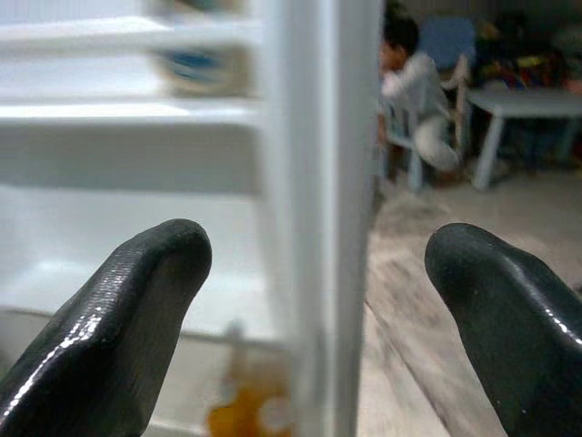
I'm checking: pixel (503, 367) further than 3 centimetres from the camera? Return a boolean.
True

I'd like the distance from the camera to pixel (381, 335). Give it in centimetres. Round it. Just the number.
115

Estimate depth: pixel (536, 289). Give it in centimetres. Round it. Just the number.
7

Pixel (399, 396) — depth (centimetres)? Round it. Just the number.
98

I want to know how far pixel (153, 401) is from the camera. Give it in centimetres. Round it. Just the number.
7

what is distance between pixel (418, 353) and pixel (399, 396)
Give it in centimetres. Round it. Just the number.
16

